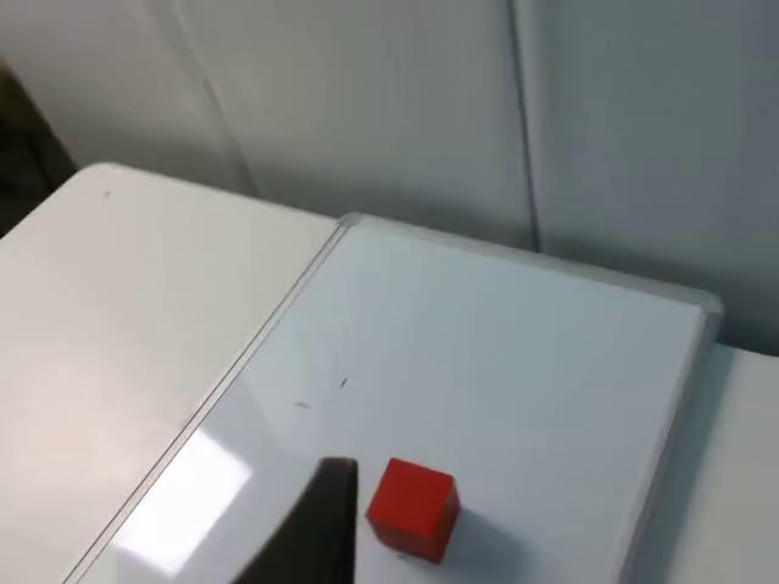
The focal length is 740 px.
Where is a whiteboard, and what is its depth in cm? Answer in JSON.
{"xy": [523, 374], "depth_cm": 63.4}
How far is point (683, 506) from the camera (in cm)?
53.9
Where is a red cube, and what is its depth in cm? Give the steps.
Position in the image: (412, 514)
Opposite edges: (399, 550), (427, 468)
Apparent size = √((427 − 399)² + (550 − 468)²) = 87 px
True size ≈ 6.4 cm
Distance = focal length × true size / apparent size = 740 × 6.4 / 87 = 54.4 cm
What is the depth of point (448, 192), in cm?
76.7
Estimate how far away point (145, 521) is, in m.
0.62
